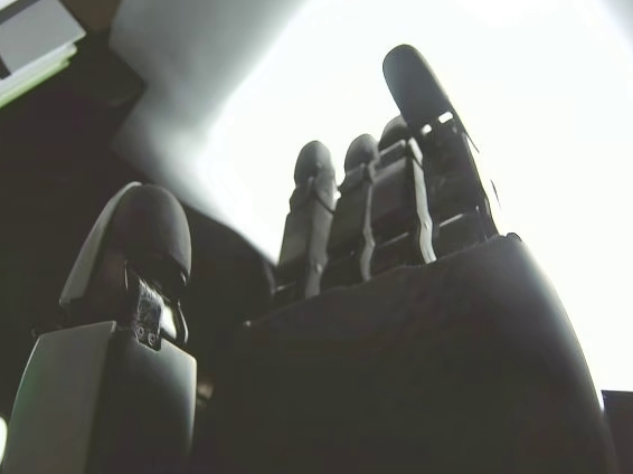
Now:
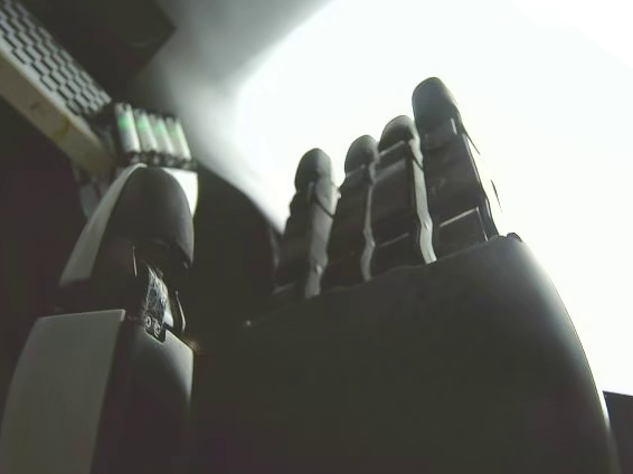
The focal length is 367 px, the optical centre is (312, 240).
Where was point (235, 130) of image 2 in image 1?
[215, 170]
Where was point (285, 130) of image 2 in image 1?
[261, 165]
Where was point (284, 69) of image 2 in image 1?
[251, 109]
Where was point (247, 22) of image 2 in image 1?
[211, 70]
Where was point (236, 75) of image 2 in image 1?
[208, 119]
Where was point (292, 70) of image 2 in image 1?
[258, 109]
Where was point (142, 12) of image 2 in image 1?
[114, 73]
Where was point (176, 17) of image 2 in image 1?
[147, 73]
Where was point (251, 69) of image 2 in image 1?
[221, 112]
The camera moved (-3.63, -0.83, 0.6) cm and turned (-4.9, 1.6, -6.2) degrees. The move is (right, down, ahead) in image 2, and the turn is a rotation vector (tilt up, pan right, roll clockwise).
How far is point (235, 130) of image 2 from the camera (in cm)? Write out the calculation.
Same point in image 1: (215, 170)
Lens distortion: small
With the camera's turn undone = (215, 170) rotated by (4.9, -1.6, 6.2) degrees = (212, 125)
Shift in x = 212 − 235 = -23 px
Pixels from centre = 212 − 312 = -100 px
Depth = (focal length × move right − pixels from centre × move ahead) ÷ shift = (367 × (-3.63) − (-100) × 0.6) ÷ (-23) = (-1332.21 − (-60)) ÷ (-23) = -1272.21 ÷ (-23) = 55.3 cm
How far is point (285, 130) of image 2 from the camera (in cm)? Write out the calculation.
Same point in image 1: (261, 165)
Lens distortion: small
With the camera's turn undone = (261, 165) rotated by (4.9, -1.6, 6.2) degrees = (260, 125)
Shift in x = 260 − 285 = -25 px
Pixels from centre = 260 − 312 = -52 px
Depth = (focal length × move right − pixels from centre × move ahead) ÷ shift = (367 × (-3.63) − (-52) × 0.6) ÷ (-25) = (-1332.21 − (-31.2)) ÷ (-25) = -1301.01 ÷ (-25) = 52.0 cm
